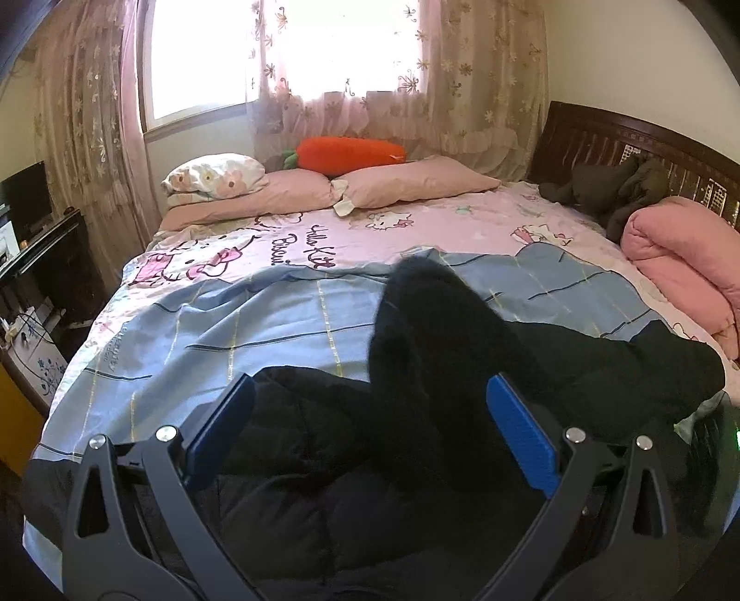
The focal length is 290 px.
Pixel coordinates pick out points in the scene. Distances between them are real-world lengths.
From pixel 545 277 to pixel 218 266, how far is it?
0.77 metres

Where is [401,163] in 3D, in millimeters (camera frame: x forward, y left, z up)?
(1162, -141, 579)

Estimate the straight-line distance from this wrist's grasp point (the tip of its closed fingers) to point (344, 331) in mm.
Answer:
319

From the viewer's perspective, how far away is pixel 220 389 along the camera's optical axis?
1.109ft

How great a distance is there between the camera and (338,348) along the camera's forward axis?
0.42 metres

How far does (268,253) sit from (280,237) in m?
0.10

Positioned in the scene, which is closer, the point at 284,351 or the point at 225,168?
the point at 284,351

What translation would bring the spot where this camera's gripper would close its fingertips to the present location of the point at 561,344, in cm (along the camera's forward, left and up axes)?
(21.7, -28.4, -4.0)

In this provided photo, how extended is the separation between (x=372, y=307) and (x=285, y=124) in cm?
102.2

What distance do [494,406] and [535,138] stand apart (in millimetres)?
1833

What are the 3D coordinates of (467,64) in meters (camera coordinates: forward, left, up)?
(1.030, -0.500, 1.175)

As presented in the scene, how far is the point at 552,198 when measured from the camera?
107.5 centimetres

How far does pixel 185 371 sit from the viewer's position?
341 millimetres

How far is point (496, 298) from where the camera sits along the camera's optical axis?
492 millimetres

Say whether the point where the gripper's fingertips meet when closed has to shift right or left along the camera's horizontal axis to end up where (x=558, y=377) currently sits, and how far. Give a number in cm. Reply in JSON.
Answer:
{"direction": "right", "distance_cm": 25.5}

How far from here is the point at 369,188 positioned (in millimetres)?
901

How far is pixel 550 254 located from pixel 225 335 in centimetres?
75.9

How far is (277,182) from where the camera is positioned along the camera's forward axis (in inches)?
37.65

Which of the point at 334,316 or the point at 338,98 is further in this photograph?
the point at 338,98

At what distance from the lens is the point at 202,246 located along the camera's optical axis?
0.74 meters

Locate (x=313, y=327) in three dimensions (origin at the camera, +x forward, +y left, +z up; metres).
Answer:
(0.455, 0.092, -0.054)

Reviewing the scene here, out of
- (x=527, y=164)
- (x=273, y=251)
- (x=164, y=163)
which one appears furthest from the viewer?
(x=527, y=164)

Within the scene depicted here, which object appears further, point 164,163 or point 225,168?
point 164,163

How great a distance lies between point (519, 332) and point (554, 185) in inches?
44.24

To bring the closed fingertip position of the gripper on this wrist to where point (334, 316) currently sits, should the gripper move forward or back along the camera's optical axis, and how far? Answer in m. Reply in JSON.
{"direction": "forward", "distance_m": 0.347}

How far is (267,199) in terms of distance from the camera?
2.956 feet

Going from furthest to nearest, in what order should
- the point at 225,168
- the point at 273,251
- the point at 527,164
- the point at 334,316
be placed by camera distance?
the point at 527,164
the point at 225,168
the point at 273,251
the point at 334,316
